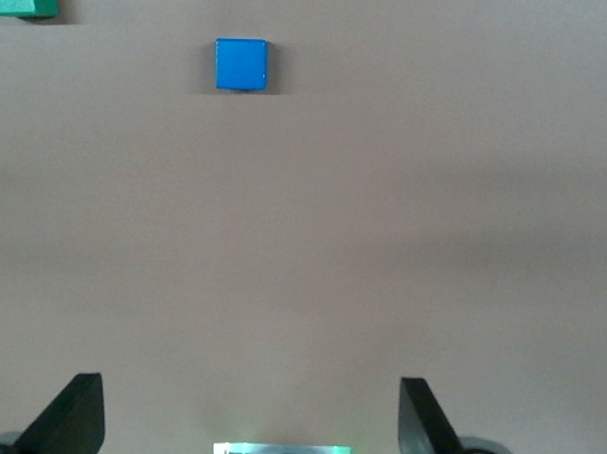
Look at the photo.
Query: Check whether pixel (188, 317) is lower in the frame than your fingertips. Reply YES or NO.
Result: NO
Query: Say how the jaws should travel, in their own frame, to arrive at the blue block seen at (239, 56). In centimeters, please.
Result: left by 4 centimeters / up by 17 centimeters / forward by 37 centimeters
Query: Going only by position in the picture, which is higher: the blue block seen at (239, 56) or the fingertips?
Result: the blue block seen at (239, 56)
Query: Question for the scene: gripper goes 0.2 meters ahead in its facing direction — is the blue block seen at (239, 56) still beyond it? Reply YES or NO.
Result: YES
